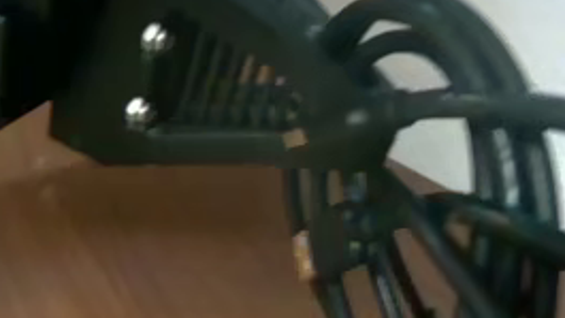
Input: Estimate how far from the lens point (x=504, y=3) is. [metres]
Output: 0.723
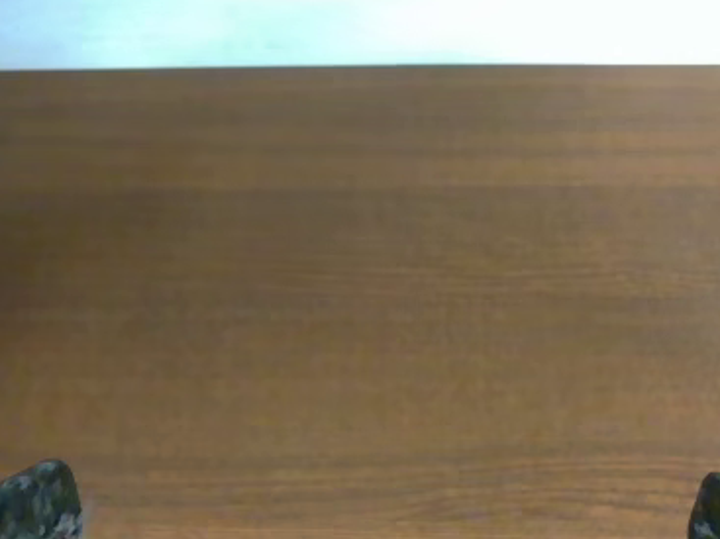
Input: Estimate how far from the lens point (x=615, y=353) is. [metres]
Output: 0.466
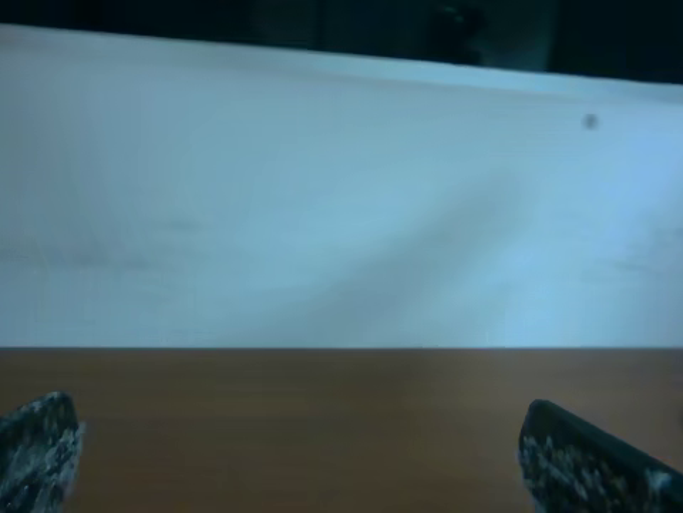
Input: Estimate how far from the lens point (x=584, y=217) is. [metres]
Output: 0.674
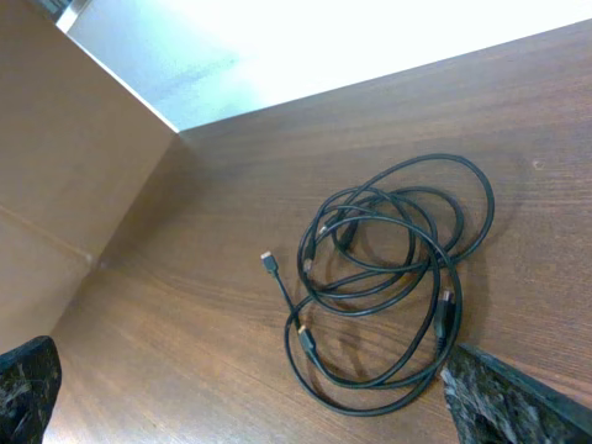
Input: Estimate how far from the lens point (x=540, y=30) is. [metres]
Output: 0.492
